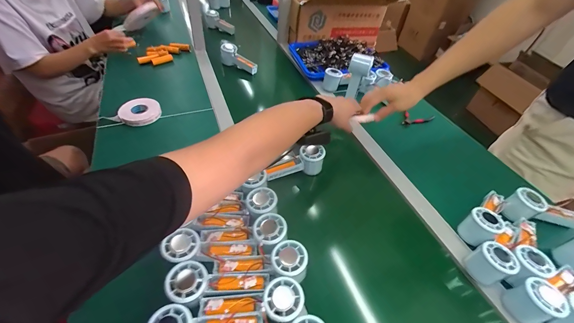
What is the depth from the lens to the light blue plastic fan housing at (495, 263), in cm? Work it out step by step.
Edge pixels: (475, 279), (509, 250)
Real size across the line of sight: about 8.1 cm
Size in the image = sqrt((509 - 475)^2 + (279 - 250)^2) = 45 px
Focal length: about 260 px
Distance = focal length * real size / size in the image = 260 * 8.1 / 45 = 46.8 cm
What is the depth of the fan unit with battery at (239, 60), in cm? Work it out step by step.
Edge pixels: (220, 51), (257, 65)
Real size across the line of sight: about 14.2 cm
Size in the image = sqrt((257 - 220)^2 + (65 - 51)^2) = 40 px
Distance = focal length * real size / size in the image = 260 * 14.2 / 40 = 92.3 cm
